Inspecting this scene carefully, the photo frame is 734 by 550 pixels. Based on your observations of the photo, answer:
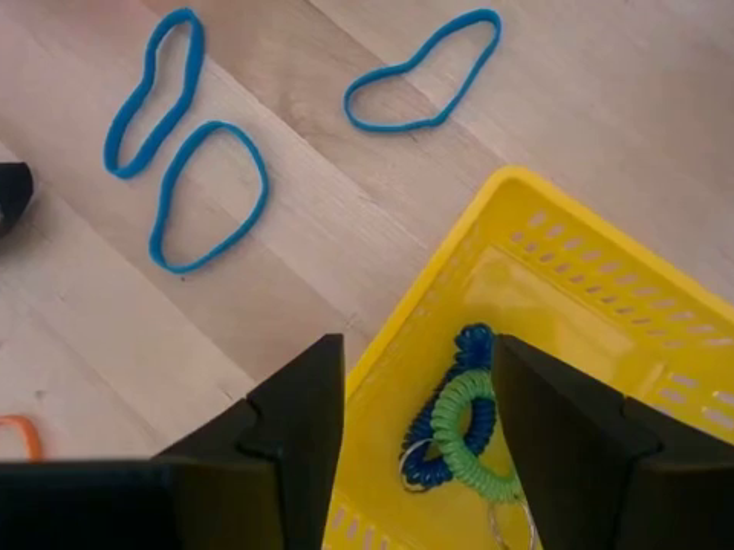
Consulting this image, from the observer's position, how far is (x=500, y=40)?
20.7 centimetres

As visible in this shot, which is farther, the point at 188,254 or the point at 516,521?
the point at 188,254

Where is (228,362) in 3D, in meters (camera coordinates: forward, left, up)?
(0.216, 0.060, -0.038)

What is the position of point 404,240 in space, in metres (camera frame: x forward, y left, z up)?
(0.209, -0.016, 0.015)

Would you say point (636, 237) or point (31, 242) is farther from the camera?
point (31, 242)

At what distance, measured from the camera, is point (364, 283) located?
0.691 feet

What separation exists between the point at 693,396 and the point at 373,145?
0.156 meters

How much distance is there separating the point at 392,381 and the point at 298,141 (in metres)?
0.110

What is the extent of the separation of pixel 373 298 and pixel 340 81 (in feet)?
0.312

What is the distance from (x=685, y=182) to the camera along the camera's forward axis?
19.8cm

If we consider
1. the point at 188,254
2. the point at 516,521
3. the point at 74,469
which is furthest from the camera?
the point at 188,254

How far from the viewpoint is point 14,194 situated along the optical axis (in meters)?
0.219

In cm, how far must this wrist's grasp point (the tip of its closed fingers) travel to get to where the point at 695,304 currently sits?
9.5

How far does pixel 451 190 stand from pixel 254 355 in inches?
4.32

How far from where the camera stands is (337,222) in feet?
0.698

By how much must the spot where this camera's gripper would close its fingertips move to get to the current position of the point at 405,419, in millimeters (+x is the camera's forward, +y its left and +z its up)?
(95, -3, -42)

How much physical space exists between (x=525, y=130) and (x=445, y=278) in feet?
0.252

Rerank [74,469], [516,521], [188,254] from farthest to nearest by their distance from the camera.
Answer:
[188,254] → [516,521] → [74,469]

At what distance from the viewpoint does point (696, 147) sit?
198 mm

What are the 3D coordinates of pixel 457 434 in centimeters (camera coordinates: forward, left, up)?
(18.3, -3.4, -5.9)

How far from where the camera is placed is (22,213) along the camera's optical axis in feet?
0.742

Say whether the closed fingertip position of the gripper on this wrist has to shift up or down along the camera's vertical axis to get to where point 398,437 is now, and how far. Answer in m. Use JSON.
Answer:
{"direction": "down", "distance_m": 0.049}

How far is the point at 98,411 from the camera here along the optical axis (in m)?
0.222

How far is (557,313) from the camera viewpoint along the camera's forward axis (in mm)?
200

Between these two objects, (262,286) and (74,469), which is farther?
(262,286)

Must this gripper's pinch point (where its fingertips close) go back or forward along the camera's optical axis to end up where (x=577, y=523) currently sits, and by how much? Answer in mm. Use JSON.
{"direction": "back", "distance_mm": 38}

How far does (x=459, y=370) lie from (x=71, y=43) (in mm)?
227
